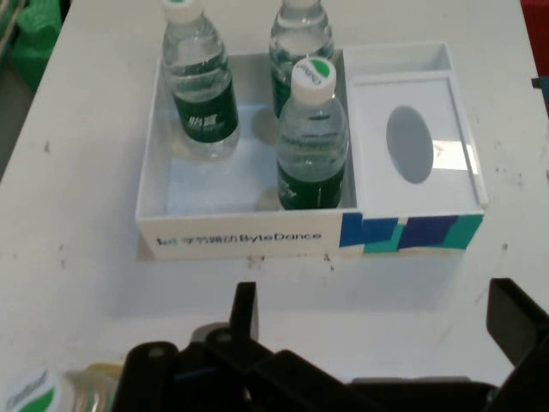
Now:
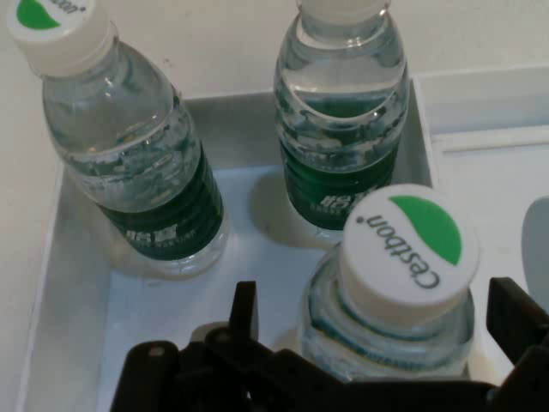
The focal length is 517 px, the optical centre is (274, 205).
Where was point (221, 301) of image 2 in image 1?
[234, 172]
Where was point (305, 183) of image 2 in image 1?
[283, 97]
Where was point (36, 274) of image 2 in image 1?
[125, 157]
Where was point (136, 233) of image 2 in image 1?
[195, 119]
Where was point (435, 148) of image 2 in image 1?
[350, 82]
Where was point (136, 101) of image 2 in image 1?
[206, 41]
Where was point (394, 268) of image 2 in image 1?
[305, 79]
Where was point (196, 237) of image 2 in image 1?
[224, 128]
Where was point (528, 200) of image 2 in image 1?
[391, 108]
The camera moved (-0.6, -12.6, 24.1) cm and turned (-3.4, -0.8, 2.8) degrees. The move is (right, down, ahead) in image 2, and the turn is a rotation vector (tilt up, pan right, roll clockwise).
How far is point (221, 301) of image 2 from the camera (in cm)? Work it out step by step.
Match in image 1: (234, 172)
Lens distortion: small
Corrected for the turn = (234, 172) rotated by (3.4, 0.8, -2.8) degrees = (239, 143)
Disparity in y = 143 - 301 = -158 px
Pixels from centre = 143 - 205 = -62 px
Depth = (focal length * move down - pixels from centre * move ahead) / disparity = (517 * (-12.6) - (-62) * 24.1) / (-158) = (-6514.2 - (-1494.2)) / (-158) = -5020 / (-158) = 31.8 cm
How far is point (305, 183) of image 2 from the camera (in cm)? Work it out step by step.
Match in image 1: (283, 97)
Lens distortion: small
Corrected for the turn = (283, 97) rotated by (3.4, 0.8, -2.8) degrees = (284, 64)
Disparity in y = 64 - 183 = -119 px
Pixels from centre = 64 - 205 = -141 px
Depth = (focal length * move down - pixels from centre * move ahead) / disparity = (517 * (-12.6) - (-141) * 24.1) / (-119) = (-6514.2 - (-3398.1)) / (-119) = -3116.1 / (-119) = 26.2 cm
